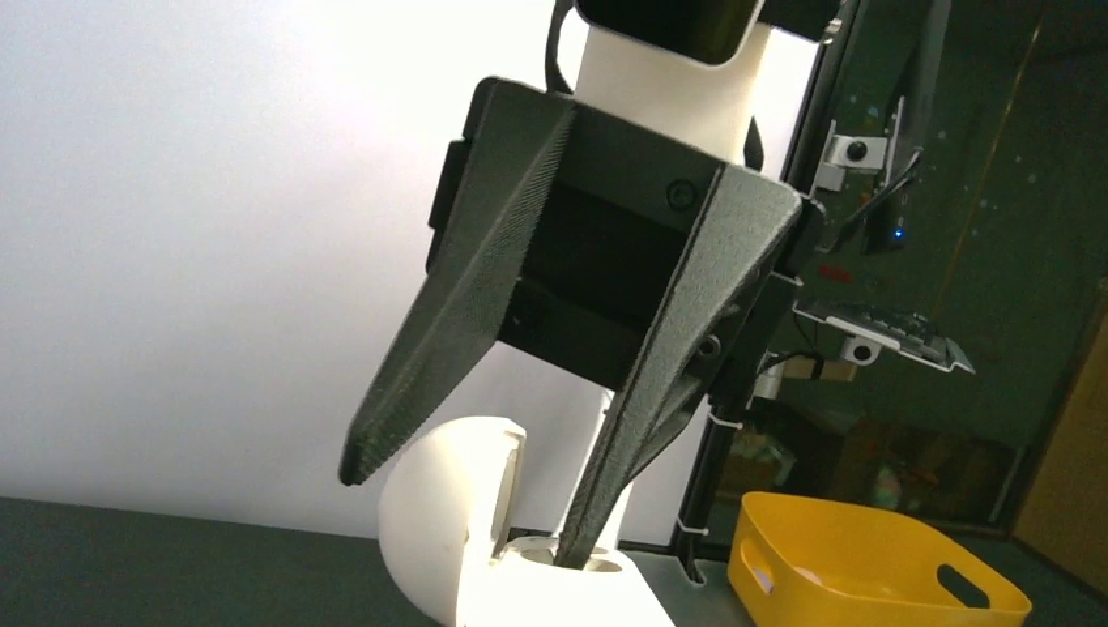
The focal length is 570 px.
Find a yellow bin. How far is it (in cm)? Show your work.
Location: (840, 564)
Endpoints: (731, 559), (979, 559)
Size in pixels = 979 − 731 = 248 px
Physical size ≈ 32.9 cm
Distance = focal length × physical size / size in pixels = 570 × 32.9 / 248 = 75.6 cm
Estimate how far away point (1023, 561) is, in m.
2.918
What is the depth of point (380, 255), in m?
0.631
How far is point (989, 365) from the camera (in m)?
2.952
